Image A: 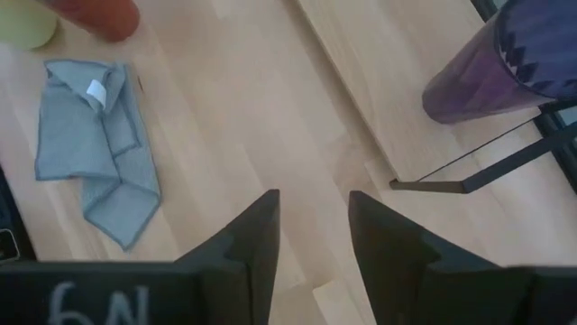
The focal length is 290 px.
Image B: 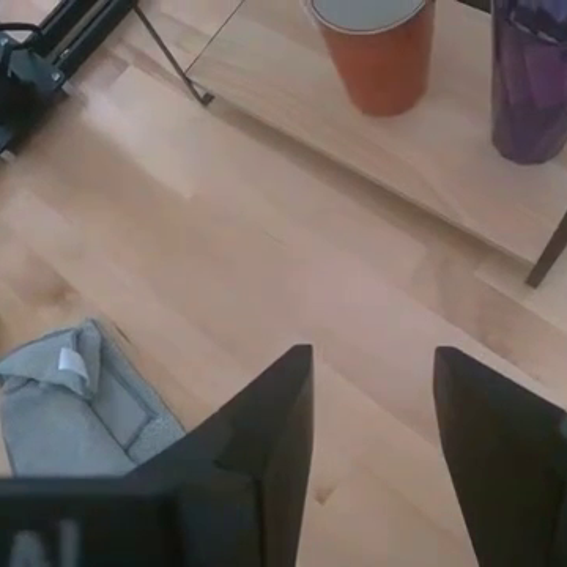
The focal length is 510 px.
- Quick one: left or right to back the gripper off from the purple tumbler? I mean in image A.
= left
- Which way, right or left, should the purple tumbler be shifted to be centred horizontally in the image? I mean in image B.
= left
